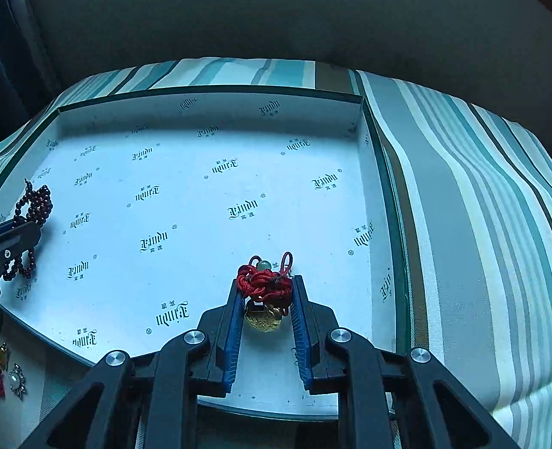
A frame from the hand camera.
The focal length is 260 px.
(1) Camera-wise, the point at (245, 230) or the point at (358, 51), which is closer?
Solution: The point at (245, 230).
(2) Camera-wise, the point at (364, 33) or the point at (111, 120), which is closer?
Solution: The point at (111, 120).
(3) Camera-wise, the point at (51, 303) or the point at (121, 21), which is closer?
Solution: The point at (51, 303).
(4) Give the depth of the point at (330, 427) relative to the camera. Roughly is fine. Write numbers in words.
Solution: Nine centimetres.
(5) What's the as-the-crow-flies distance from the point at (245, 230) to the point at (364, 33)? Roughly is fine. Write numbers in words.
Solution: Fifty-seven centimetres.
